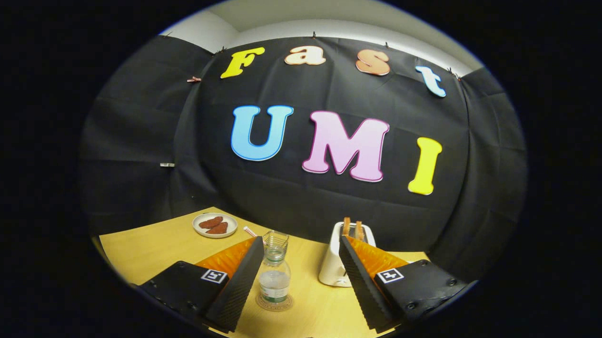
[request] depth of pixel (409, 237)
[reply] 56.3 cm
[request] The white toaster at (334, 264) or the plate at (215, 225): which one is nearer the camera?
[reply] the white toaster
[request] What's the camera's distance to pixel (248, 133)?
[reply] 72.9 cm
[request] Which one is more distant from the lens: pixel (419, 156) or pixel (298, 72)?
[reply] pixel (298, 72)
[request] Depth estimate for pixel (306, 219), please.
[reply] 67.1 cm
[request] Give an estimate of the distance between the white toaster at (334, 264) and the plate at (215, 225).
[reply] 51.4 cm
